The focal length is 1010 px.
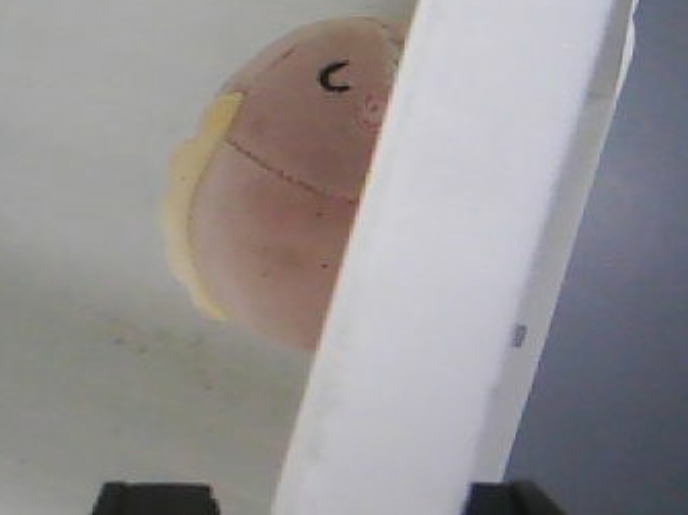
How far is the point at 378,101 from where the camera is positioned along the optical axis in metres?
0.240

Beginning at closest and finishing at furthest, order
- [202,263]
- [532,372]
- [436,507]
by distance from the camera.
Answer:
[436,507] < [202,263] < [532,372]

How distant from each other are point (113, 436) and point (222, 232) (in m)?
0.104

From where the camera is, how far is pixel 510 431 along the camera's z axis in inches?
19.45

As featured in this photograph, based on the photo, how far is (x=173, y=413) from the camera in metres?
0.323

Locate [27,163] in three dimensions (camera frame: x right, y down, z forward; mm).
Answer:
(-107, -32, 342)

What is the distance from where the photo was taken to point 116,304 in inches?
13.02

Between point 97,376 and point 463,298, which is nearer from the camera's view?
point 463,298

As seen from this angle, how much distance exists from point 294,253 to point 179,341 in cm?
9.2

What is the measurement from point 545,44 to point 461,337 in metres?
0.026

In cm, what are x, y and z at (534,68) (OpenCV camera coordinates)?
(1.7, -1.6, 8.9)

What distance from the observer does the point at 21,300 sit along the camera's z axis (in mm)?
337

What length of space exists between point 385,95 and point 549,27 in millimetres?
152

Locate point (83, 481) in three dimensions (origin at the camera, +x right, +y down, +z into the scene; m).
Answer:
(-0.084, 0.073, 0.325)

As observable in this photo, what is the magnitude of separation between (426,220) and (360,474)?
2.3 centimetres

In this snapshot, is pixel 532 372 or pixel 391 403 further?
pixel 532 372

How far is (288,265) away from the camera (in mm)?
248

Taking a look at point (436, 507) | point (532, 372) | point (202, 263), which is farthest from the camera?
point (532, 372)

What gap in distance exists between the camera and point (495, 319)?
3.48 inches

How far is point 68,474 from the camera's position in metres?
0.326

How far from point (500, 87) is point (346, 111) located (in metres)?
0.153

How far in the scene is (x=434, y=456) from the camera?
0.087m
